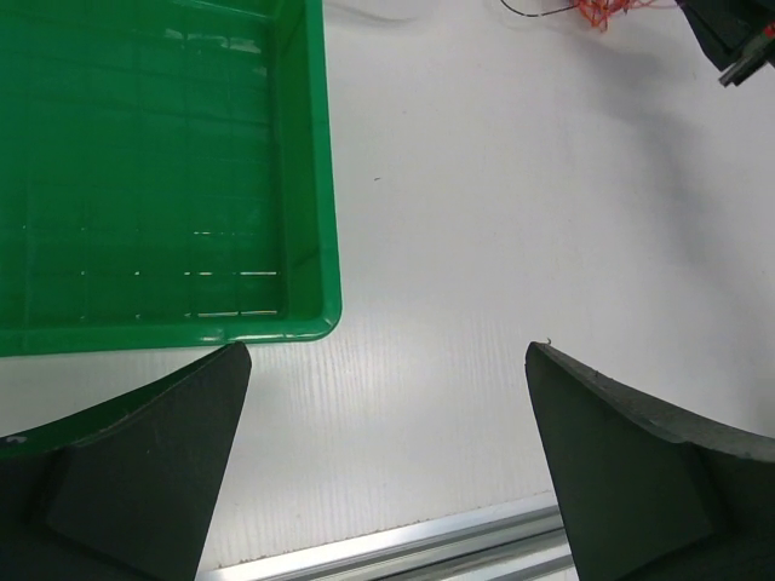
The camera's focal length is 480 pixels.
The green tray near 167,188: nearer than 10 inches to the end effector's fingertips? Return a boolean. true
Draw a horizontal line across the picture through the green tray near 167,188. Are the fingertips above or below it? below
